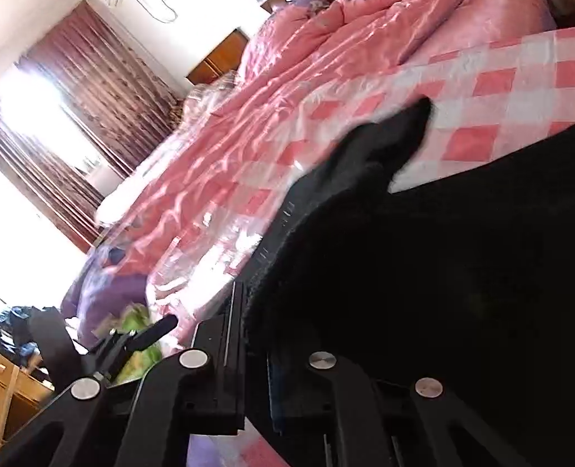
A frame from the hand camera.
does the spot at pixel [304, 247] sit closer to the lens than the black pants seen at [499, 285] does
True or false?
True.
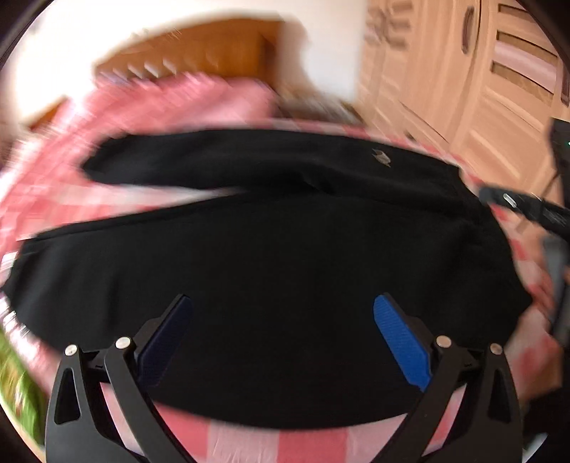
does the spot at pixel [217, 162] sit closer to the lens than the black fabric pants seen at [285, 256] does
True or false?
False.
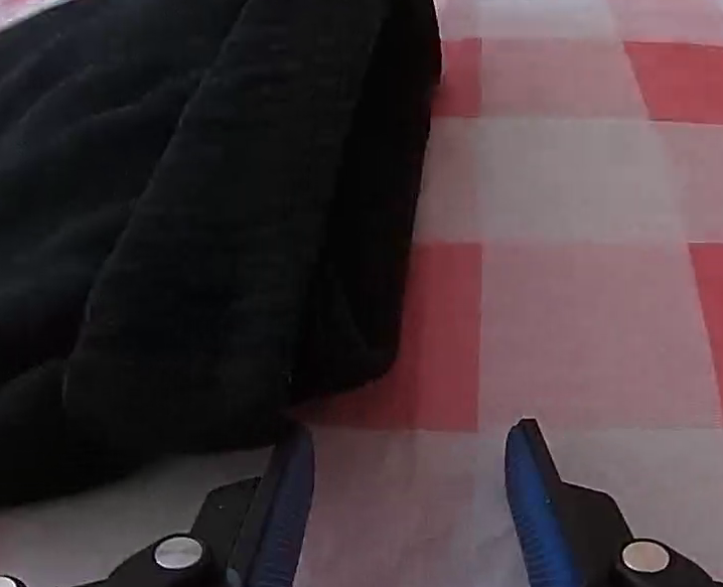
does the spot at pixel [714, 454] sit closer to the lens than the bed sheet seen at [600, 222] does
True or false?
True.
